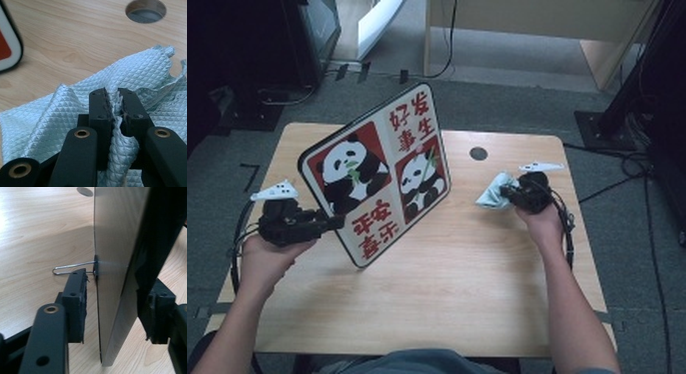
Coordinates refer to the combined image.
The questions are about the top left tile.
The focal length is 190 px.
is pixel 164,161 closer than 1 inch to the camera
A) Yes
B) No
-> B
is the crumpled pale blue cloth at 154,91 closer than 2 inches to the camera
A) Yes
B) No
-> B
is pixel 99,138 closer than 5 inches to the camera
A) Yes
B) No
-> A
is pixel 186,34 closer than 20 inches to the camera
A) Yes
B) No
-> A
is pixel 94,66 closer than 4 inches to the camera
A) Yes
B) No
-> B
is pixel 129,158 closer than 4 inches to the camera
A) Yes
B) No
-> A
